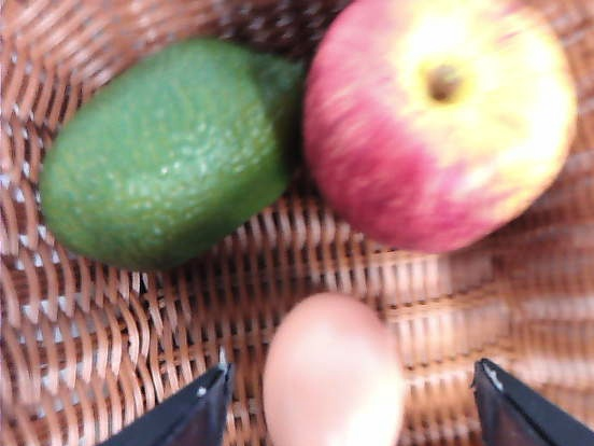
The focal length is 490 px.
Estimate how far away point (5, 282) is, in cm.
13.3
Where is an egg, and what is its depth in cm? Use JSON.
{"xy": [334, 376], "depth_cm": 13.8}
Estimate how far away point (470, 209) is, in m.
0.116
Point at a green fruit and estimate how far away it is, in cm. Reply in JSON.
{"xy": [180, 150], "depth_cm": 12.3}
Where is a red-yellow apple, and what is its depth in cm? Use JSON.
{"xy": [441, 105], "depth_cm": 10.9}
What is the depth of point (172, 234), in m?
0.134
